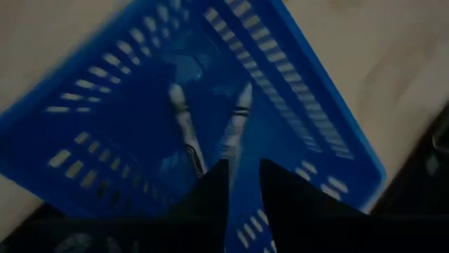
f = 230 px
The distance from the gripper fingertips to the blue tray at pixel <330, 126> is what?
A) 5.5 centimeters
B) 11.8 centimeters
Answer:
A)
